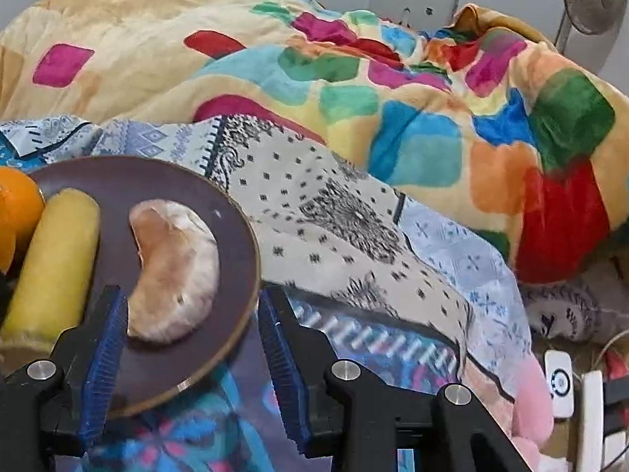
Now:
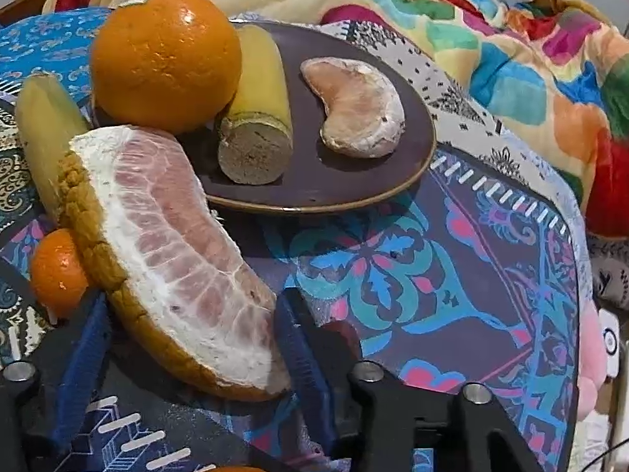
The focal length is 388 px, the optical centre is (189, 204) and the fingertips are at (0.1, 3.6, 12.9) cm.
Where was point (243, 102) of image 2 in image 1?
[15, 313]
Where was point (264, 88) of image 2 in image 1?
[37, 293]
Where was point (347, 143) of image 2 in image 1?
[139, 332]
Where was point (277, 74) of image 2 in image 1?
[74, 254]
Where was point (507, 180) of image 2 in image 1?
[365, 316]
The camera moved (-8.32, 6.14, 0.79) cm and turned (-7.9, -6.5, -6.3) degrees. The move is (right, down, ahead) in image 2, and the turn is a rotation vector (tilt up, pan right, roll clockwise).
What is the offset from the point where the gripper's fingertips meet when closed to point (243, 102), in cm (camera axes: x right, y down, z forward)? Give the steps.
Same point in image 1: (15, 313)
Lens distortion: too large to triangulate
Depth by eye: about 16.0 cm
Right of the camera: about 2.3 cm
Down from the camera: about -4.4 cm
Offset = (right, down, depth) - fingertips = (2.3, -4.4, 16.0) - (0.1, 3.6, 12.9) = (2.2, -8.0, 3.1) cm
Between the fingers? no
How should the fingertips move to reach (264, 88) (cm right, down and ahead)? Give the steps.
Same point in image 1: (37, 293)
Lens distortion: noticeable, but triangulation still works here
Without the rotation = (37, 293) rotated by (7.9, 6.5, 6.3) degrees = (83, 222)
Parallax in x = 83 - 264 = -181 px
Pixels from centre = 83 - 189 = -106 px
Depth = (focal length * move right - pixels from centre * move ahead) / parallax = (388 * (-8.32) - (-106) * 0.79) / (-181) = (-3228.16 - (-83.74)) / (-181) = -3144.42 / (-181) = 17.4 cm
Right of the camera: about 3.5 cm
Down from the camera: about -5.4 cm
Offset = (right, down, depth) - fingertips = (3.5, -5.4, 17.4) - (0.1, 3.6, 12.9) = (3.4, -9.0, 4.5) cm
Between the fingers? no
